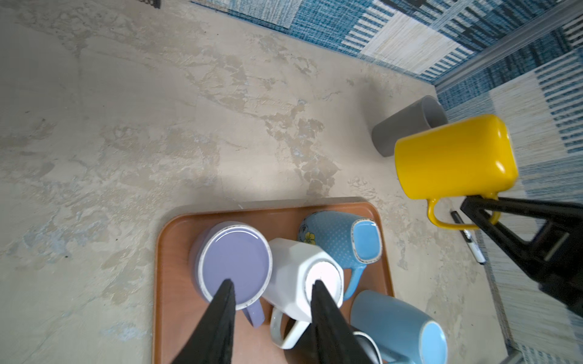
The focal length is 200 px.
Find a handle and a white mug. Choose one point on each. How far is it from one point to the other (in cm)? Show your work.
Handle: pixel (286, 343), depth ≈ 23.6 cm
White mug: pixel (304, 264), depth ≈ 20.6 cm
Offset across the image ≈ 9.9 cm
Depth offset = 23.6 - 20.6 = 3.0 cm
Total distance = √(offset across the image² + depth offset²) = √(9.9² + 3.0²) = 10.3 cm
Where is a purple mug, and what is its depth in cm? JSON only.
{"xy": [229, 251], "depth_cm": 20.2}
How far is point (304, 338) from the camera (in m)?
0.253
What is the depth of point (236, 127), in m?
0.332
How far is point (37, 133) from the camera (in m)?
0.229
